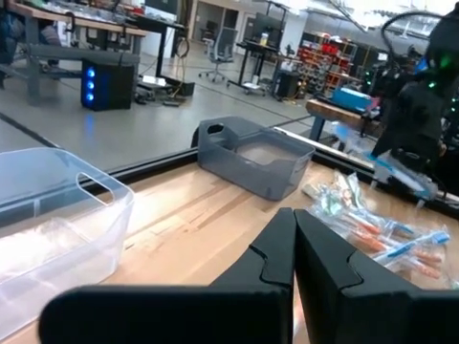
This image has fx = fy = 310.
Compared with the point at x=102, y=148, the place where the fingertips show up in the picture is lower.
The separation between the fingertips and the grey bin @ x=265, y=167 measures 40.7 centimeters.
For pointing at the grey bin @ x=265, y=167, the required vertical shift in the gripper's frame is down.
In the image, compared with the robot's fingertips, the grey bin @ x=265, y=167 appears higher.
